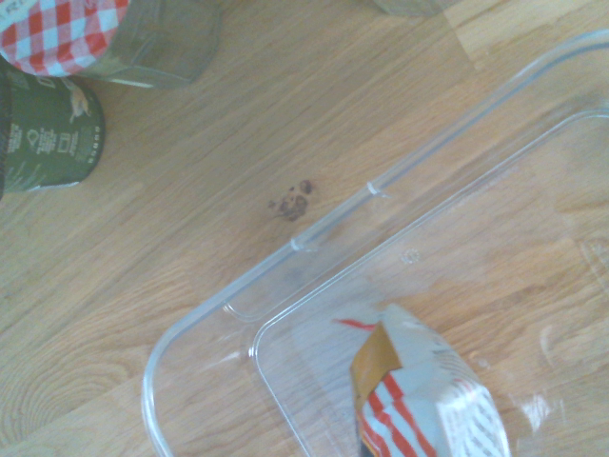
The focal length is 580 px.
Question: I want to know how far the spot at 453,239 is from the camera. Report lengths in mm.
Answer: 283

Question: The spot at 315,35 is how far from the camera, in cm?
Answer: 30.5

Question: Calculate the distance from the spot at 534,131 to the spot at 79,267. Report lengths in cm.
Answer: 28.5

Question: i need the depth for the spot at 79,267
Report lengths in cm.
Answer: 37.9

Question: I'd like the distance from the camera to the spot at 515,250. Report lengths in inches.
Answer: 10.7

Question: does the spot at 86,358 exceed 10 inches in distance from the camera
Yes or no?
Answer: Yes.

